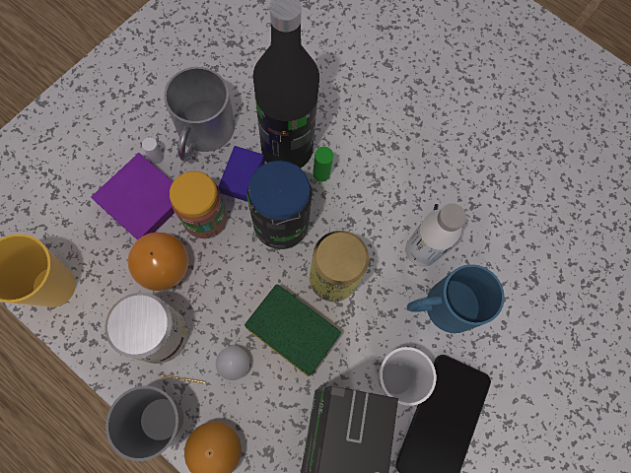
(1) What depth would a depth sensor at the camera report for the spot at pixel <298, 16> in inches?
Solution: 20.0
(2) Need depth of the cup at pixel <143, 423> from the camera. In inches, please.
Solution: 26.7
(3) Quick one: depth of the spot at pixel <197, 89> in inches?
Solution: 30.6
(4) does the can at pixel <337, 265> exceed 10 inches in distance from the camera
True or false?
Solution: true
